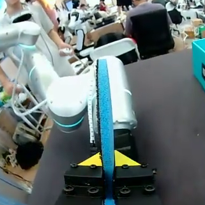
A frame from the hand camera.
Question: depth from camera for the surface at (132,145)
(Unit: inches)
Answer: 9.4 inches

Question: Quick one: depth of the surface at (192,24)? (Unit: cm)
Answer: 242.5 centimetres

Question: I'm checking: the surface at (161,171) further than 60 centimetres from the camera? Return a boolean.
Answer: false

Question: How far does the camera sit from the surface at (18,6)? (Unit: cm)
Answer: 64.0 centimetres

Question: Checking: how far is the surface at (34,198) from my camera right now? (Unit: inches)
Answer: 13.4 inches

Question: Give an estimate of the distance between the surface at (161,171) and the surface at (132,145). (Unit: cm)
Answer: 12.1 centimetres

